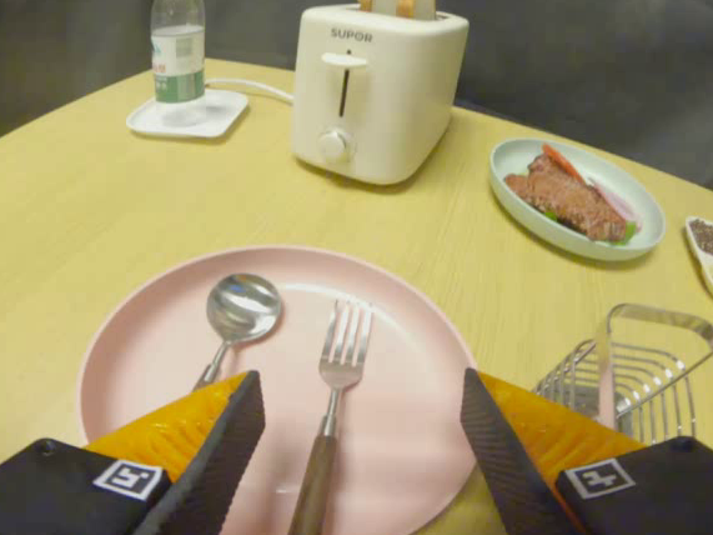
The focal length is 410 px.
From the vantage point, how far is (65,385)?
189 mm

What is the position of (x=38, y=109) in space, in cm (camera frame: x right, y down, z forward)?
(-67.6, -34.3, 59.5)

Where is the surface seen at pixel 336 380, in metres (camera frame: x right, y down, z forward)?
(-0.011, 0.071, 0.217)

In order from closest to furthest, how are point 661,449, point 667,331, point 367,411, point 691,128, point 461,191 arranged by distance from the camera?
point 661,449 → point 367,411 → point 667,331 → point 461,191 → point 691,128

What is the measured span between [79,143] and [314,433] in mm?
431

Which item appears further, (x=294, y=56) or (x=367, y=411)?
(x=294, y=56)

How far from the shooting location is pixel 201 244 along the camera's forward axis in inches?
11.40

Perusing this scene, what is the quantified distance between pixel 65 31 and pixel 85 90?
0.17 m

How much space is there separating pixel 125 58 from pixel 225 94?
17.46 inches

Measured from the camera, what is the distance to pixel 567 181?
13.40 inches

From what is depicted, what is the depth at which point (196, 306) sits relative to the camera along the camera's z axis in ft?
0.77

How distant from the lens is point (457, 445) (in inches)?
7.09

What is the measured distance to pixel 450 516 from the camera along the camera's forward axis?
6.45 inches

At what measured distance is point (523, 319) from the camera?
0.874 ft

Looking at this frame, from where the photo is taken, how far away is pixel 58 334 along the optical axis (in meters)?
0.21

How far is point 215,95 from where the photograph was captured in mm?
487

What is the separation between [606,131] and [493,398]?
24.75 inches

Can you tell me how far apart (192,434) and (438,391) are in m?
0.14

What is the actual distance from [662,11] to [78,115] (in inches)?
34.30

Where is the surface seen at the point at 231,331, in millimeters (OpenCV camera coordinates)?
(-72, 44, 227)

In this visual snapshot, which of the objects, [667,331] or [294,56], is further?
[294,56]

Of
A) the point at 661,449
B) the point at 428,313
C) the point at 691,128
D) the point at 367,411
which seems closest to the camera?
the point at 661,449
